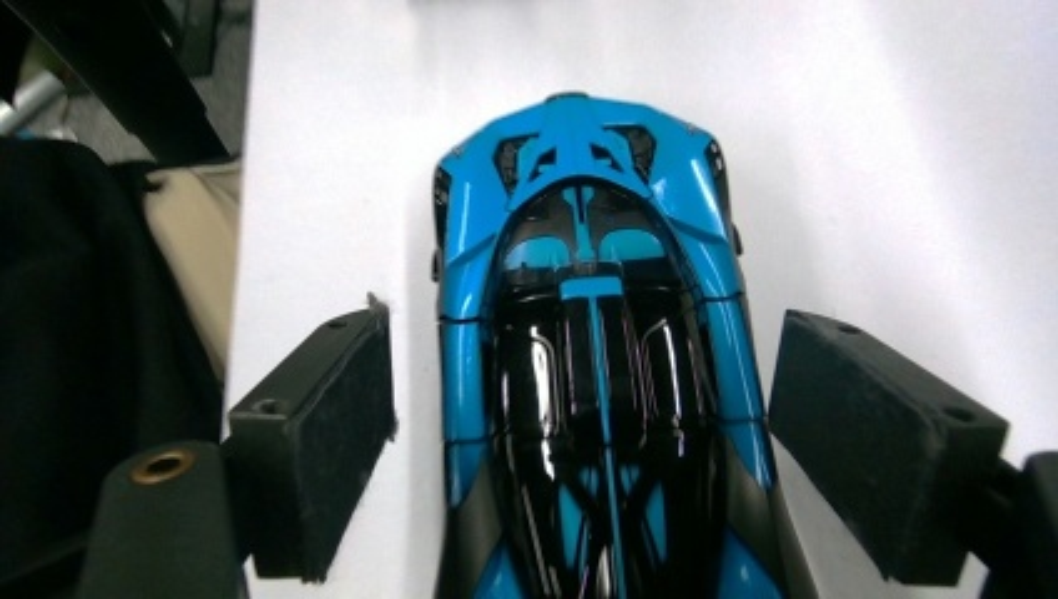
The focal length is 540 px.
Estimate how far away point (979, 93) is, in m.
0.147
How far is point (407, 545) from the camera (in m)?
0.122
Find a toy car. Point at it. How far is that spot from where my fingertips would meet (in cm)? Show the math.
Where the fingertips would meet: pixel (571, 331), depth ≈ 11.2 cm
Toy car: pixel (615, 497), depth ≈ 9.5 cm
Ahead = object depth − fingertip depth = 9.5 − 11.2 = -1.7 cm
Right of the fingertips ≈ 0.6 cm
Down from the fingertips ≈ 2.8 cm
Total distance = √(ahead² + right² + down²) = √((-1.7)² + 0.6² + 2.8²) = 3.3 cm
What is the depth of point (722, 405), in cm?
9.9
